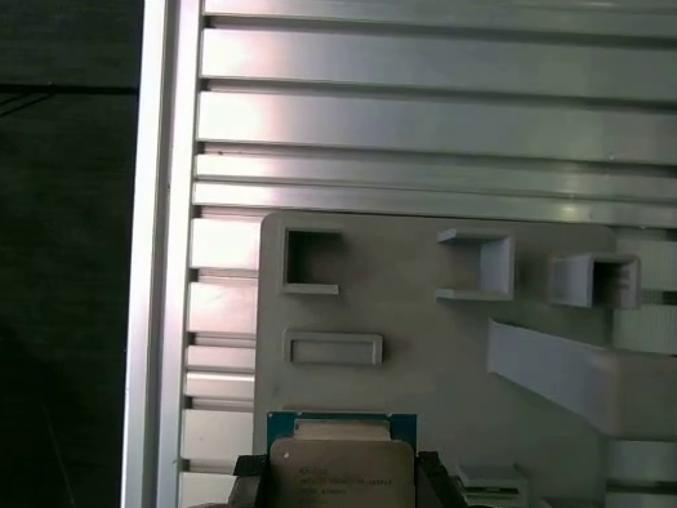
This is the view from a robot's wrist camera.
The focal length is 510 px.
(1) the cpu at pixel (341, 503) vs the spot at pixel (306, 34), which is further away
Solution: spot at pixel (306, 34)
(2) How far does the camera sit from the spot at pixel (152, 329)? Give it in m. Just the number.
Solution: 0.314
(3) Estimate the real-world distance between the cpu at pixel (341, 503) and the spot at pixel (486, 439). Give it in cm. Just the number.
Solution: 19.4
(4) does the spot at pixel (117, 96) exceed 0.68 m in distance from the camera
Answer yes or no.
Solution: Yes.
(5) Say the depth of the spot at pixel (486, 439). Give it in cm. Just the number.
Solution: 31.3
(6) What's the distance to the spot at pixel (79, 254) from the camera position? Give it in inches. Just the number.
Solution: 45.2
